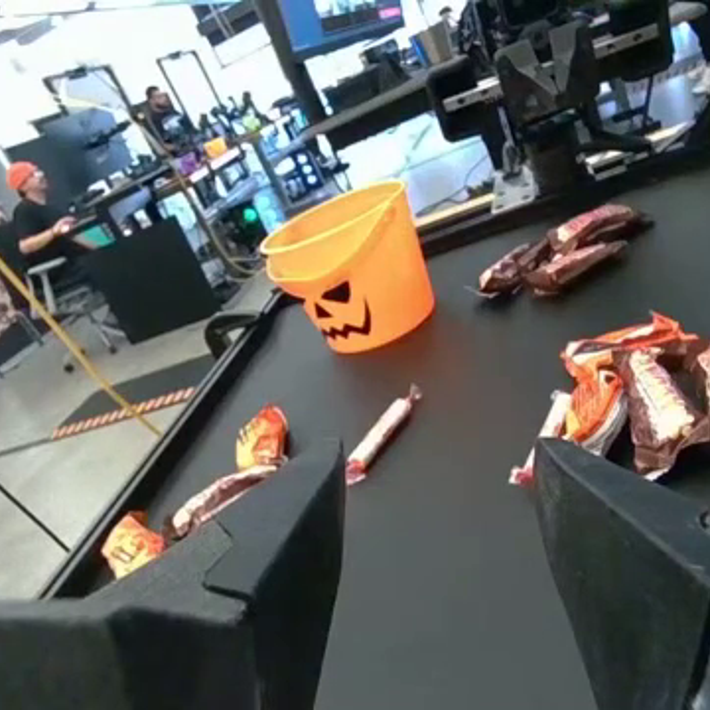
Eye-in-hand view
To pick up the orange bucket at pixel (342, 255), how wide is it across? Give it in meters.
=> 0.122
